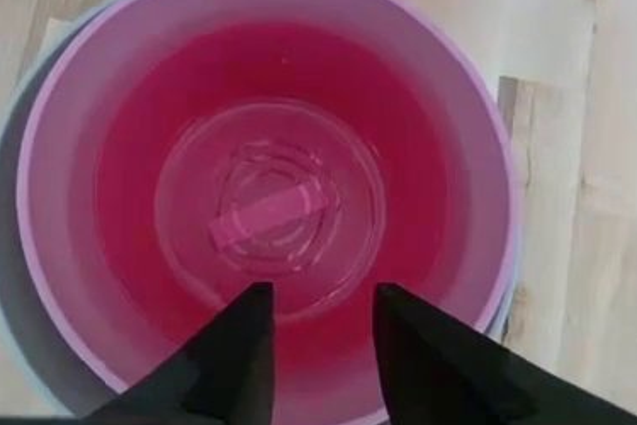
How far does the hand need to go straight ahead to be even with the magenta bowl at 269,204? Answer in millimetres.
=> 117 millimetres
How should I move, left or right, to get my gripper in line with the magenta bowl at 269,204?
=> Left
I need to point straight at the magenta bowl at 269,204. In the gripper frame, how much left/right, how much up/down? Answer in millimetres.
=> Left 12 millimetres; down 23 millimetres
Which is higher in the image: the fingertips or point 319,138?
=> Point 319,138
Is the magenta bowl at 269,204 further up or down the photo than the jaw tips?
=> Up
